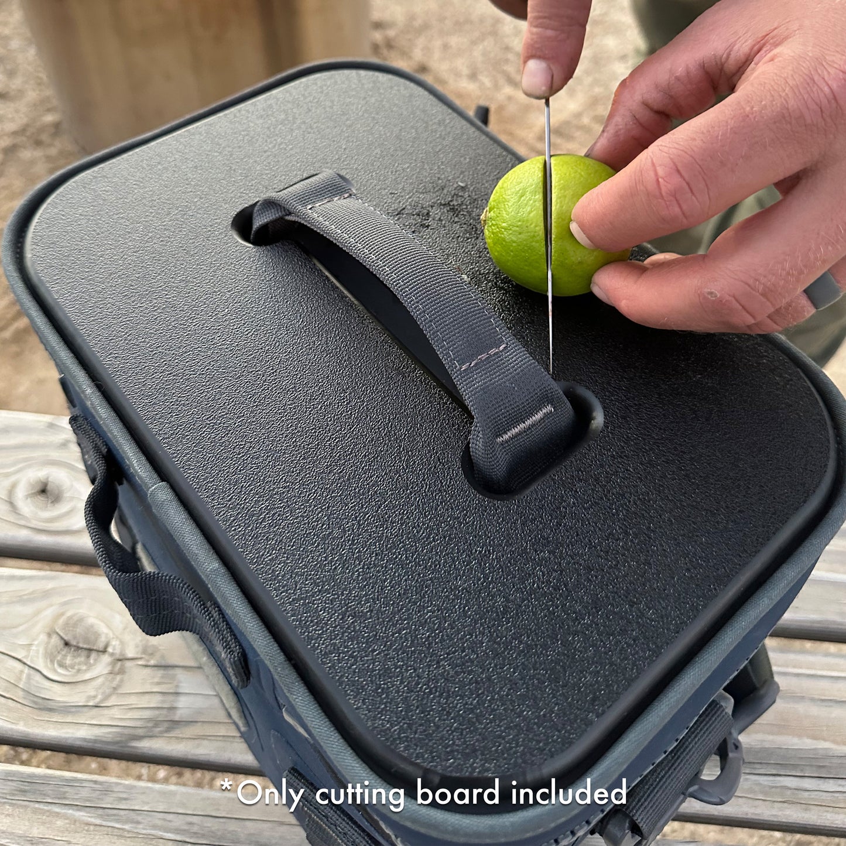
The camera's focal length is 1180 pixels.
- Could you check if the green lime @ (x=526, y=224) is closer to the camera than 290 mm? Answer in JSON.
- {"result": false}
- If I'm looking through this camera, how far away is the stainless steel blade @ (x=548, y=219) (mm)? Answer in JSON.
- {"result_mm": 441}
- i need the depth for the spot at pixel (x=215, y=566)
Measure in mm. Answer in JSON.
- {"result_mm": 412}
